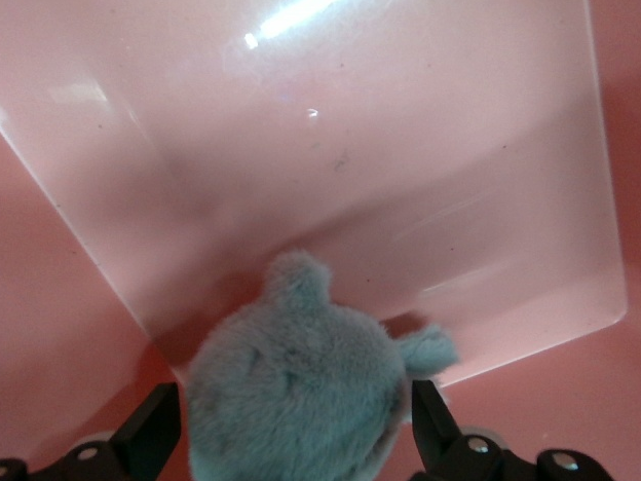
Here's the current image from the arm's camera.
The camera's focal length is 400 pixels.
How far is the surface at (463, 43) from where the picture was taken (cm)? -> 14.5 centimetres
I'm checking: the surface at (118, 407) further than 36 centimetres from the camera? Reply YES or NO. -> NO
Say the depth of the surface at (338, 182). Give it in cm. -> 16.2 centimetres
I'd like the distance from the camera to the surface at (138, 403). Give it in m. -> 0.167 metres
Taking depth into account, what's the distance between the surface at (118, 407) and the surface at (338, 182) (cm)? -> 12.6 centimetres
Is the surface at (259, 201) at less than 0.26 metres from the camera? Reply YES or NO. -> YES
